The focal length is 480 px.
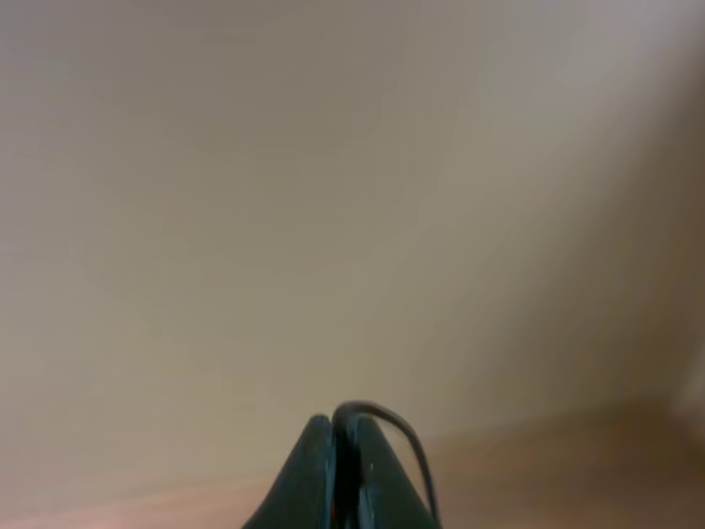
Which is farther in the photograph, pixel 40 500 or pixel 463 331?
pixel 40 500

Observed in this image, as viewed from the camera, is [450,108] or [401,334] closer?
[450,108]

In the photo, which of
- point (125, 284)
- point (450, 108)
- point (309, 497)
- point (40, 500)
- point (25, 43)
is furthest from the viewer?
point (40, 500)

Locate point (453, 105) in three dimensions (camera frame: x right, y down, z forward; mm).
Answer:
(98, -156, 467)

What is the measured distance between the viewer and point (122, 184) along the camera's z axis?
0.453 metres

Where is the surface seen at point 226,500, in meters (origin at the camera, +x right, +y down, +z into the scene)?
(-0.185, 0.347, 0.695)

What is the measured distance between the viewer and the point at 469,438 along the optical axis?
2.457 ft

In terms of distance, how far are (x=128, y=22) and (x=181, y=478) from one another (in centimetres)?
60.3

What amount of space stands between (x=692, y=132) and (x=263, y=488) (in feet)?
2.359

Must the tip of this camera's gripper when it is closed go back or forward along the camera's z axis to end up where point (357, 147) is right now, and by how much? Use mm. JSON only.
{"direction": "forward", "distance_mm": 379}

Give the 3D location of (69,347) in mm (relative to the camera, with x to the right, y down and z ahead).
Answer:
(-327, 96, 542)

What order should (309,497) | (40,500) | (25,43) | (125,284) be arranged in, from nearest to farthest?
(309,497) → (25,43) → (125,284) → (40,500)

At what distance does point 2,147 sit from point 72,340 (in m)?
0.226

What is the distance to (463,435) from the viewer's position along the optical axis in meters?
0.742

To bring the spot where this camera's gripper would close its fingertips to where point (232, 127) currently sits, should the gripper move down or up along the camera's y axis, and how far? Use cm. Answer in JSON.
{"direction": "up", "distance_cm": 16.3}

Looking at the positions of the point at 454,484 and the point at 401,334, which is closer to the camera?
the point at 401,334

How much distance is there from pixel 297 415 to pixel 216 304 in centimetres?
21.6

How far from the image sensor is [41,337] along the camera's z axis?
0.529 meters

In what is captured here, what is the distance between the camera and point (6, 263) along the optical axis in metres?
0.477

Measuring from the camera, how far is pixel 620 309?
2.115 feet

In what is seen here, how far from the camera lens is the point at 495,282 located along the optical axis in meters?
0.590

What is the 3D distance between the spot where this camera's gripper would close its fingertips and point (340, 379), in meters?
0.556

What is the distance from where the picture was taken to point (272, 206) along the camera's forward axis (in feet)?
1.605

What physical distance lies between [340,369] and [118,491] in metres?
0.383

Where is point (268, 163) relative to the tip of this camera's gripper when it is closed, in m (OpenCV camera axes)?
(-0.081, -0.133, 0.371)

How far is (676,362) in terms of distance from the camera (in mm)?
718

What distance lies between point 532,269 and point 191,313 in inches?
16.18
